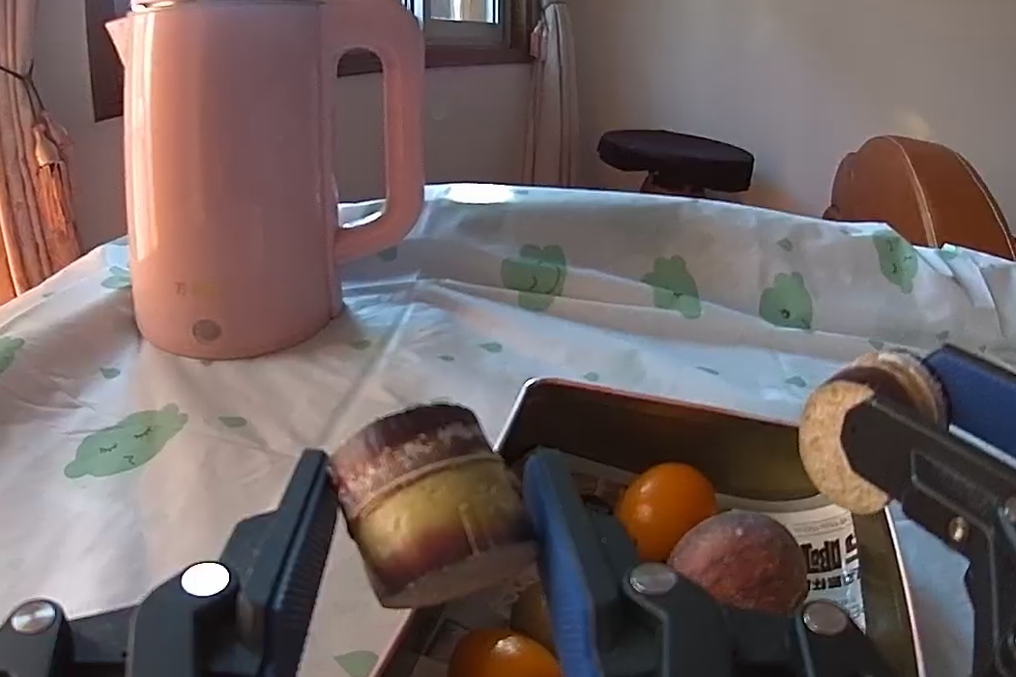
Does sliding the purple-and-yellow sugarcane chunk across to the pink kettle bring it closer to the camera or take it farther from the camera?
farther
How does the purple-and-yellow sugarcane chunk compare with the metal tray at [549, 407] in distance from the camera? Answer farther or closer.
closer
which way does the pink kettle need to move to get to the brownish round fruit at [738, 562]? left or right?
right
